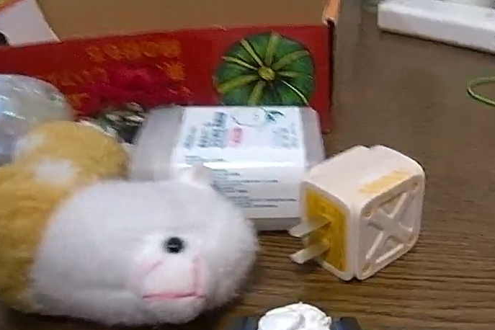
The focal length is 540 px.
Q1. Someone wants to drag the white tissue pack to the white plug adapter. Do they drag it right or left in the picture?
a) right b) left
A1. a

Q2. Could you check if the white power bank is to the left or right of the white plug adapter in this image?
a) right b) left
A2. a

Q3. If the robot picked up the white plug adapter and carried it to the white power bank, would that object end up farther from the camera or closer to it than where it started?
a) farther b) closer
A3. a

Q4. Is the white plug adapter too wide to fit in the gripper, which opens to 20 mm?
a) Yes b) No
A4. a

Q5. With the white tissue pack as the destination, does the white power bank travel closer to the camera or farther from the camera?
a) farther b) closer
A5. b

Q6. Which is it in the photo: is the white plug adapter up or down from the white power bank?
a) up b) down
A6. b

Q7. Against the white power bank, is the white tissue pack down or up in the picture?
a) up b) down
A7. b

